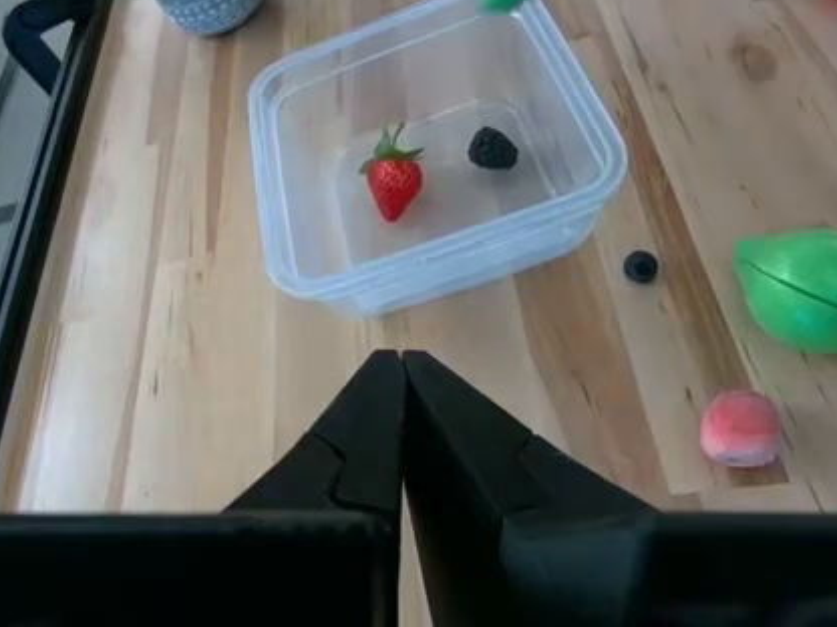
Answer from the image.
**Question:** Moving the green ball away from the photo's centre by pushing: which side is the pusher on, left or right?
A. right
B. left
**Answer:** B.

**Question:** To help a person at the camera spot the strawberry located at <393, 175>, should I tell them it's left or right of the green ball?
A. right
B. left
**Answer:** B.

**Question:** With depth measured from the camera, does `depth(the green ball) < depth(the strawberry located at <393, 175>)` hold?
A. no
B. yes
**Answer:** B.

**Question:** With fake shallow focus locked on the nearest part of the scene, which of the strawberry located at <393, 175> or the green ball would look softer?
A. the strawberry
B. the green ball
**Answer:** A.

